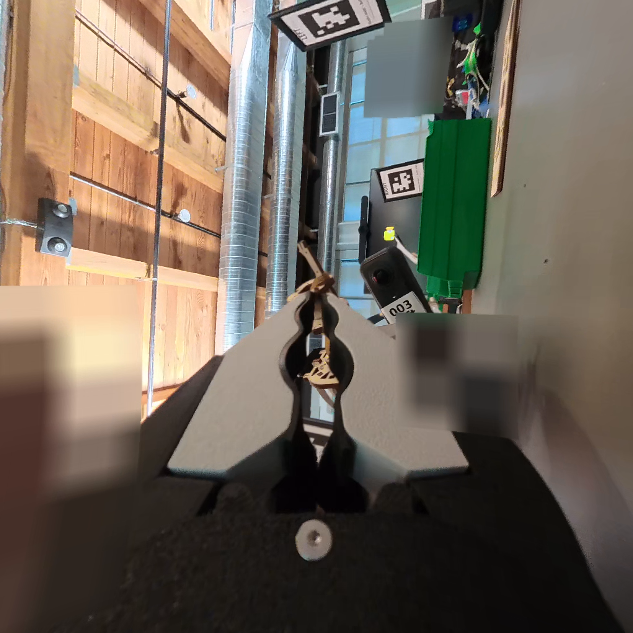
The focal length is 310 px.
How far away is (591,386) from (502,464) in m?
0.044

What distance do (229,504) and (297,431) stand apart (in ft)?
0.078

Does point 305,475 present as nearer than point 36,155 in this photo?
Yes

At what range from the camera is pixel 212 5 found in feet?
11.683

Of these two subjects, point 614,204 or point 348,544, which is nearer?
point 348,544

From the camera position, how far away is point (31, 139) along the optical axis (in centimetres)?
180.8

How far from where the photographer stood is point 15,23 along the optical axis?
175.8 centimetres

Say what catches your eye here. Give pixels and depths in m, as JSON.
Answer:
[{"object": "green bin", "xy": [454, 199], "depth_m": 0.538}, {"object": "wooden parts sheet", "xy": [507, 87], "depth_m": 0.294}]

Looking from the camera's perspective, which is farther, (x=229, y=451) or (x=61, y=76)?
(x=61, y=76)

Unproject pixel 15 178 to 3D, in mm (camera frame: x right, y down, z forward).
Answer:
(-1656, -753, 1758)

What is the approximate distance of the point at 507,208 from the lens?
270mm

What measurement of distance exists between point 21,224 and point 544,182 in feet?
7.740

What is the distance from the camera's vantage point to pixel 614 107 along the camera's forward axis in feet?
0.275

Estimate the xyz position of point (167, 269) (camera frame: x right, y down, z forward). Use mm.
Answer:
(-1396, -431, 2937)

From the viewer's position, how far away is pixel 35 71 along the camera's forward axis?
1824 mm

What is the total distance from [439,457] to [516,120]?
0.302 m

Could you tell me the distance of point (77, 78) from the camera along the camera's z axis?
86.03 inches

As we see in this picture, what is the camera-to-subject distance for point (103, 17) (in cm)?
264.0
